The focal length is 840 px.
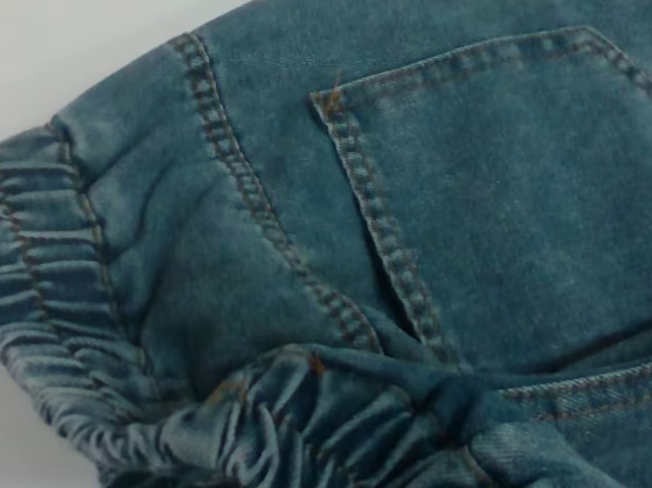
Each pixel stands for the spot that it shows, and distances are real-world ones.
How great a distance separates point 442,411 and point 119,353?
0.312 feet

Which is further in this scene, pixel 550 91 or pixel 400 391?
pixel 550 91

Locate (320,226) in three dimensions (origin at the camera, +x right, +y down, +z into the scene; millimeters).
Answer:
(-2, -6, 267)

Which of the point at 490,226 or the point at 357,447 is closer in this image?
the point at 357,447

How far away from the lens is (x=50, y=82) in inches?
11.54

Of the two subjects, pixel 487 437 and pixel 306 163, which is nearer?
pixel 487 437

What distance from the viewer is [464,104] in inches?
11.85

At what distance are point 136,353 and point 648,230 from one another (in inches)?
6.77

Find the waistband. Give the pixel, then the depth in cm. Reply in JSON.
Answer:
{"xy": [258, 461], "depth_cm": 20.9}

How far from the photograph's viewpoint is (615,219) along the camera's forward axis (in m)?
0.29

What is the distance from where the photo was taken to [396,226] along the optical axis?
277mm

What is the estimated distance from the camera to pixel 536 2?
12.80 inches

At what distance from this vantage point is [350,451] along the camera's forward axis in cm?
21.4

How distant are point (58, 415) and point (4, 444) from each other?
0.069ft

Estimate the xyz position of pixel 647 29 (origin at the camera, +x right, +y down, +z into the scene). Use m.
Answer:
(0.119, -0.080, 0.328)

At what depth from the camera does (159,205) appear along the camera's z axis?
26.2 centimetres

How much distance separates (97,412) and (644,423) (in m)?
0.15

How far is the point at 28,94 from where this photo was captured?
0.29 meters
